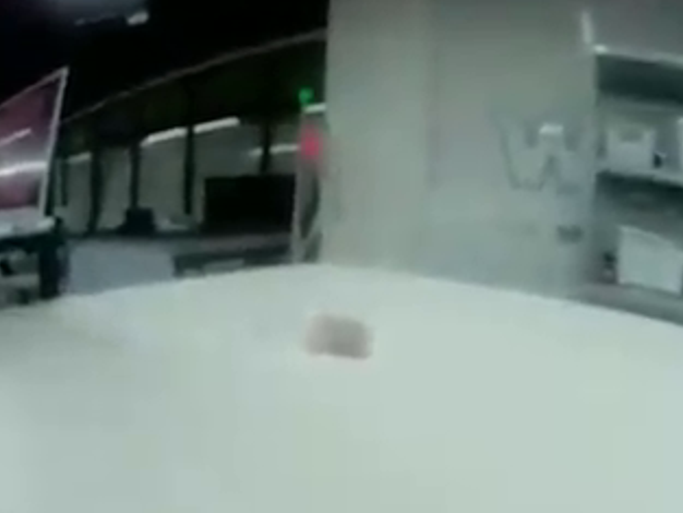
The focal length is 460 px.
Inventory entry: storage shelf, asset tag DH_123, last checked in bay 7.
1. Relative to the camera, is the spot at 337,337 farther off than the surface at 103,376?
yes
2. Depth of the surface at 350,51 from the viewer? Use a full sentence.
The distance from the camera to the surface at 350,51 is 2.894 m.
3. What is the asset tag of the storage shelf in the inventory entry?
The storage shelf's asset tag is DH_123.
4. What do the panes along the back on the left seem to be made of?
Probably glass
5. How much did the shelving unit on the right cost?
Can't tell from the photo
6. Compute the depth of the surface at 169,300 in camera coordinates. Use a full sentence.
The z-distance from the camera to the surface at 169,300 is 0.696 m.
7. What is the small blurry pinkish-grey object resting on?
The white table surface
